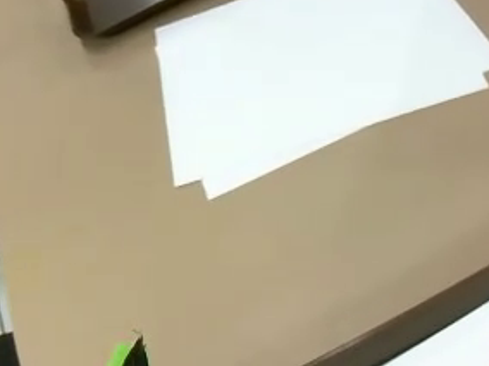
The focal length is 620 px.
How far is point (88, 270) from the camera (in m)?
0.528
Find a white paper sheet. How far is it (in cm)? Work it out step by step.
Position in the image: (284, 71)
Edge pixels: (167, 120), (457, 4)
Size in the image = √((457 − 167)² + (120 − 4)²) = 312 px
True size ≈ 31.1 cm
Depth = focal length × true size / size in the image = 620 × 31.1 / 312 = 61.8 cm
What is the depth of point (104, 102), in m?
0.624
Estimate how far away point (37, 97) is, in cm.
65.1
